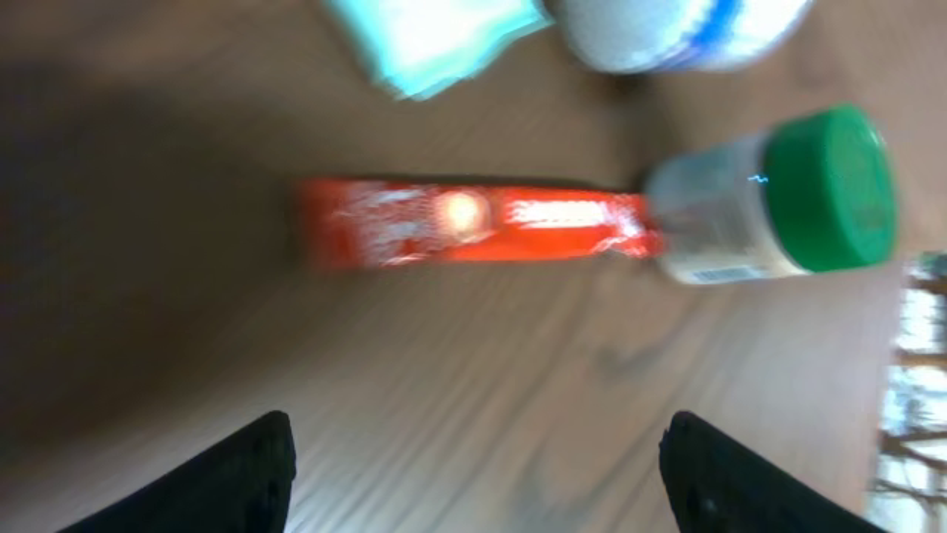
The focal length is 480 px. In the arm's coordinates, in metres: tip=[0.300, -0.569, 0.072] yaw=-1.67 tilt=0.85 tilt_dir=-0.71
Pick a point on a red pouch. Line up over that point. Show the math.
Red pouch: pixel (379, 222)
Spot straight below the gripper: (355, 410)
Offset right in the image ≈ -0.002 m
Offset up in the image ≈ 0.055 m
Image right, in the arm's axes = (cos(yaw), sin(yaw)) = (cos(-1.67), sin(-1.67)) = (-0.099, -0.995)
Image up, in the arm's axes = (-sin(yaw), cos(yaw)) = (0.995, -0.099)
Move = offset right · image right + offset up · image up = -0.002 · (-0.099, -0.995) + 0.055 · (0.995, -0.099) = (0.055, -0.003) m
New position = tip + move = (0.300, -0.569) + (0.055, -0.003) = (0.355, -0.572) m
Distance to move = √(0.055² + (-0.003)²) = 0.055 m
Lined up before the move (within 0.02 m)? 0.055 ≥ 0.02, so no
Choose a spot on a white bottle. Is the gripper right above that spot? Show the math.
White bottle: pixel (632, 36)
Spot straight below the gripper: (355, 410)
Offset right in the image ≈ 0.095 m
Offset up in the image ≈ 0.149 m
Image right, in the arm's axes = (cos(yaw), sin(yaw)) = (cos(-1.67), sin(-1.67)) = (-0.099, -0.995)
Image up, in the arm's axes = (-sin(yaw), cos(yaw)) = (0.995, -0.099)
Move = offset right · image right + offset up · image up = 0.095 · (-0.099, -0.995) + 0.149 · (0.995, -0.099) = (0.139, -0.109) m
New position = tip + move = (0.300, -0.569) + (0.139, -0.109) = (0.439, -0.678) m
Distance to move = √(0.139² + (-0.109)²) = 0.177 m
Lined up (within 0.02 m)? 0.177 ≥ 0.02, so no
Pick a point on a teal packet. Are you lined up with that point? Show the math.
Teal packet: pixel (429, 42)
Spot straight below the gripper: (355, 410)
Offset right in the image ≈ 0.009 m
Offset up in the image ≈ 0.119 m
Image right, in the arm's axes = (cos(yaw), sin(yaw)) = (cos(-1.67), sin(-1.67)) = (-0.099, -0.995)
Image up, in the arm's axes = (-sin(yaw), cos(yaw)) = (0.995, -0.099)
Move = offset right · image right + offset up · image up = 0.009 · (-0.099, -0.995) + 0.119 · (0.995, -0.099) = (0.118, -0.021) m
New position = tip + move = (0.300, -0.569) + (0.118, -0.021) = (0.418, -0.590) m
Distance to move = √(0.118² + (-0.021)²) = 0.120 m
Lined up (within 0.02 m)? 0.120 ≥ 0.02, so no
